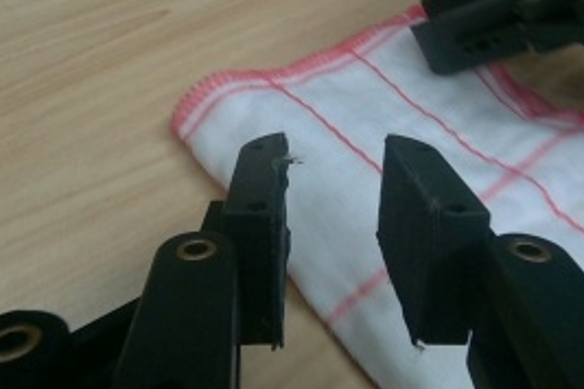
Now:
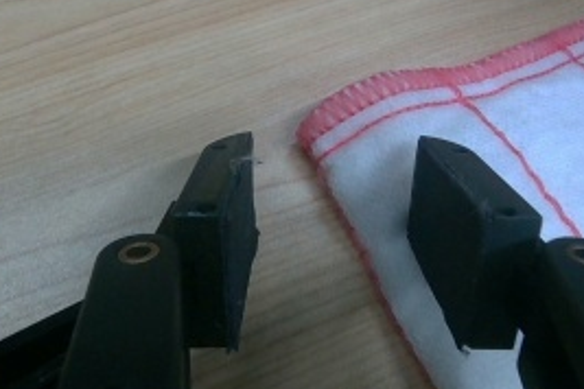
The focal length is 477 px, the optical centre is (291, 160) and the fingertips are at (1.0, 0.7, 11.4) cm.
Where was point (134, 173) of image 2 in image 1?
[65, 168]
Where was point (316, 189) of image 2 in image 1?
[187, 158]
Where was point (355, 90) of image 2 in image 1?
[194, 89]
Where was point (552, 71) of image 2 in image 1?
[341, 66]
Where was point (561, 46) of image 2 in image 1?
[347, 49]
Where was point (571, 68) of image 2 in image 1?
[355, 63]
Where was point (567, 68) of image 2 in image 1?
[352, 64]
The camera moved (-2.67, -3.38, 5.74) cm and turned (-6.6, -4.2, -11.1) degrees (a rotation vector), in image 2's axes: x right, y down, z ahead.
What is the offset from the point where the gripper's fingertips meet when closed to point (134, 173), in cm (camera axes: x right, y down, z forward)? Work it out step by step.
In image 1: (65, 168)
Lens distortion: small
Without the rotation = (65, 168) rotated by (6.6, 4.2, 11.1) degrees = (112, 74)
Disparity in y = 74 - 173 = -99 px
Pixels from centre = 74 - 160 = -86 px
Depth = (focal length * move down - pixels from centre * move ahead) / disparity = (477 * (-3.38) - (-86) * 5.74) / (-99) = (-1612.26 - (-493.64)) / (-99) = -1118.62 / (-99) = 11.3 cm
Right of the camera = (x - centre x) * depth / focal length = (134 - 291) * 11.3 / 477 = -3.7 cm
Down from the camera = (y - centre y) * depth / focal length = (173 - 160) * 11.3 / 477 = 0.3 cm
Offset = (right, down, depth) - fingertips = (-3.7, 0.3, 11.3) - (1.0, 0.7, 11.4) = (-4.7, -0.4, -0.1) cm
Is that point where the fingertips would close? maybe
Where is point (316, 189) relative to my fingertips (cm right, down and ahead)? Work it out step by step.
In image 1: (187, 158)
Lens distortion: small
Without the rotation = (187, 158) rotated by (6.6, 4.2, 11.1) degrees = (230, 87)
Disparity in y = 87 - 189 = -102 px
Pixels from centre = 87 - 160 = -73 px
Depth = (focal length * move down - pixels from centre * move ahead) / disparity = (477 * (-3.38) - (-73) * 5.74) / (-102) = (-1612.26 - (-419.02)) / (-102) = -1193.24 / (-102) = 11.7 cm
Right of the camera = (x - centre x) * depth / focal length = (316 - 291) * 11.7 / 477 = 0.6 cm
Down from the camera = (y - centre y) * depth / focal length = (189 - 160) * 11.7 / 477 = 0.7 cm
Offset = (right, down, depth) - fingertips = (0.6, 0.7, 11.7) - (1.0, 0.7, 11.4) = (-0.4, 0.0, 0.3) cm
Is that point where the fingertips would close? yes
